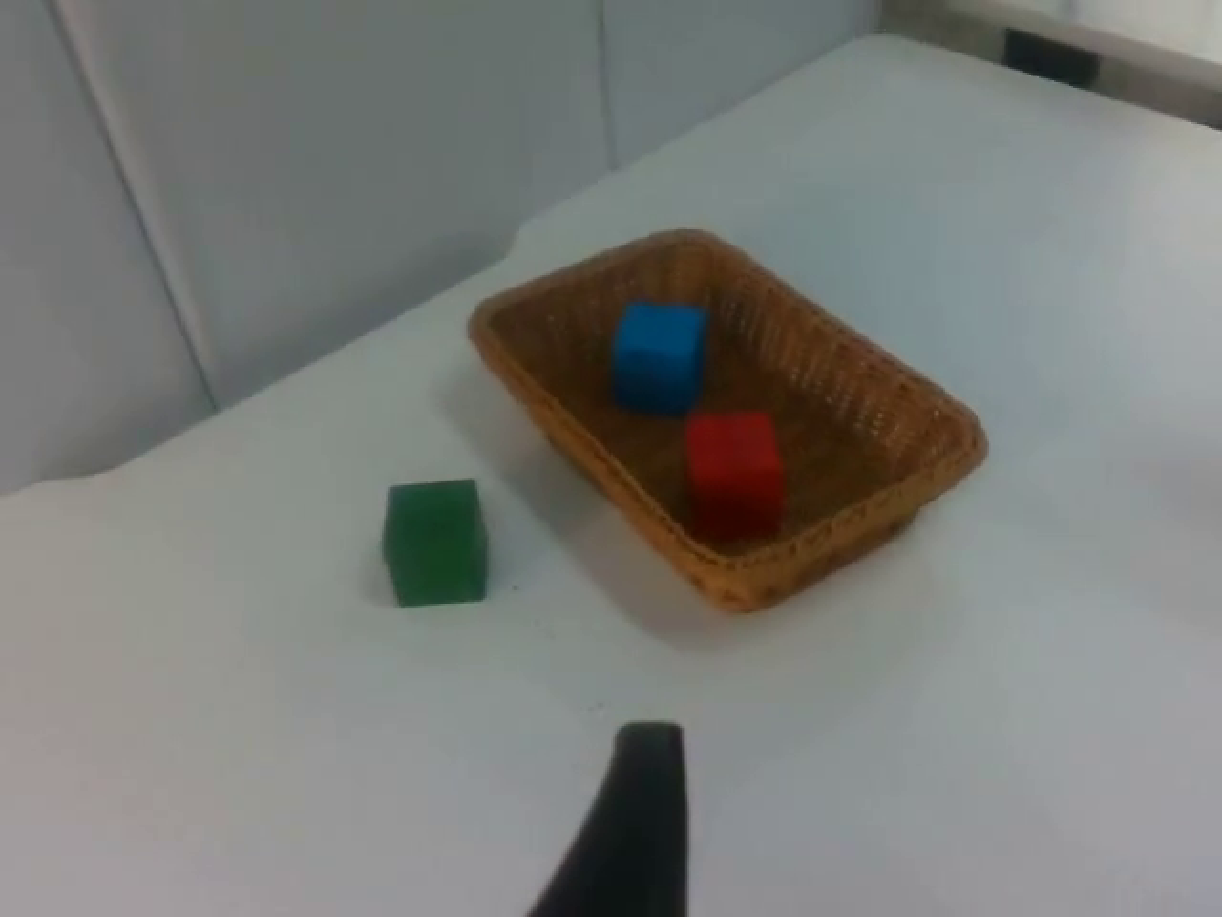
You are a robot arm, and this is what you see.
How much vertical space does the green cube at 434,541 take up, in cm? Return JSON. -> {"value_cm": 5.1}
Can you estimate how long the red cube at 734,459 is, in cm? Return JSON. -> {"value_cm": 7.1}
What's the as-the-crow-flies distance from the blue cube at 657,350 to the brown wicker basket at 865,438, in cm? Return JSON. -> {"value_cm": 13.6}
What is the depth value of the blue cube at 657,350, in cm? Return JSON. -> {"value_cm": 71.1}
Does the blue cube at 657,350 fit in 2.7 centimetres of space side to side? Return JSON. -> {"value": false}
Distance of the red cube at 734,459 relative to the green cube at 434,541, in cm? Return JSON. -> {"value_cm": 16.7}
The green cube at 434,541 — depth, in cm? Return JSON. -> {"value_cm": 61.9}
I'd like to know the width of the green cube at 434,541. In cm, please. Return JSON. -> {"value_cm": 5.5}
